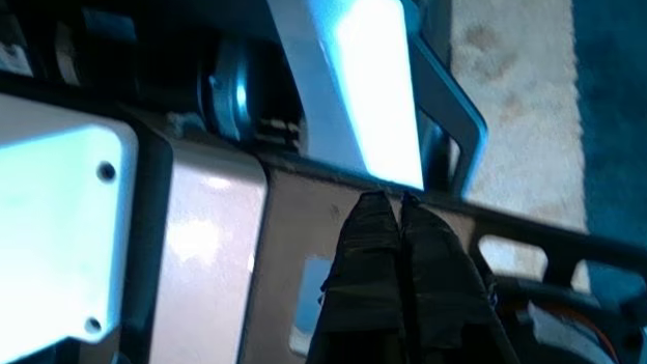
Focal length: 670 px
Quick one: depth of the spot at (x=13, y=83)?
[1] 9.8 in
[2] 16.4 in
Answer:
2
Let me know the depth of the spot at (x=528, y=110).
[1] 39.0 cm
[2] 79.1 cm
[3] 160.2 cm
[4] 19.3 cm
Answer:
2
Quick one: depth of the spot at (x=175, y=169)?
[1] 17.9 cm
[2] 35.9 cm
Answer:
2
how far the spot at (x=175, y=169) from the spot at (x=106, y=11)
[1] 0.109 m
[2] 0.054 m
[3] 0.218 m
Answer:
3
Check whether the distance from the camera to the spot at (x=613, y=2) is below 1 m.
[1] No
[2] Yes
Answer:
2
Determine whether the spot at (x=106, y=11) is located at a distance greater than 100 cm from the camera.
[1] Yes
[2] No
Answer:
2
